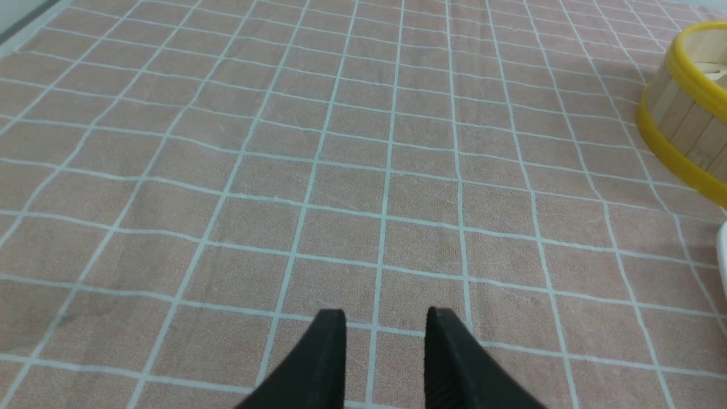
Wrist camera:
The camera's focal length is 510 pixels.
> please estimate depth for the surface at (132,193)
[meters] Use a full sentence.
From where the picture was taken, the surface at (132,193) is about 0.291 m away.
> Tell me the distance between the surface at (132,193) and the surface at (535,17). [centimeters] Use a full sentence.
A straight line from the surface at (132,193) to the surface at (535,17) would be 46.7 cm long.
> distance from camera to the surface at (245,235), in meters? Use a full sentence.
The surface at (245,235) has a depth from the camera of 0.281 m.
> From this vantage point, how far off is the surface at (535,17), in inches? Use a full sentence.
Seen from the camera, the surface at (535,17) lies at a depth of 22.3 in.
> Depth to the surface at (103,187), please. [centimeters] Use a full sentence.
The camera sees the surface at (103,187) at a depth of 29.2 cm.
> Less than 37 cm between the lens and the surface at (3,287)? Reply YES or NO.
YES.
